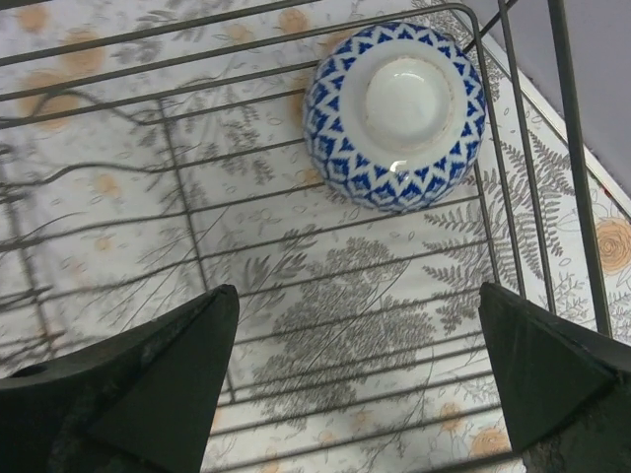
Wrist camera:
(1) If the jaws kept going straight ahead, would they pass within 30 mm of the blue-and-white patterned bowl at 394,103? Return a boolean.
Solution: true
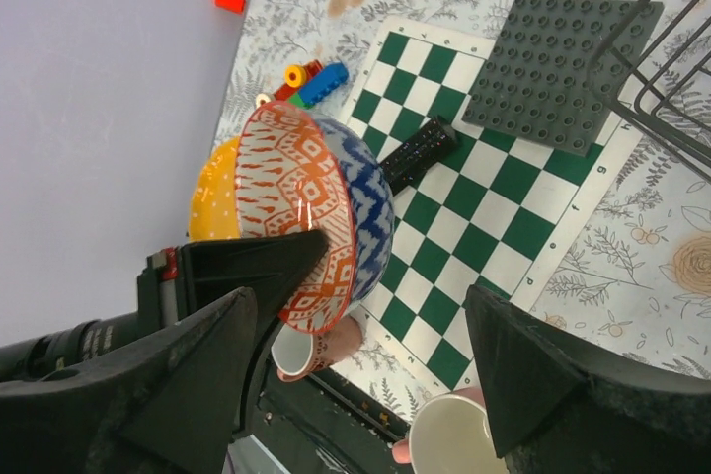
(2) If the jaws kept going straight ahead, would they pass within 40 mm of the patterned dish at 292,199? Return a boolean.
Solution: false
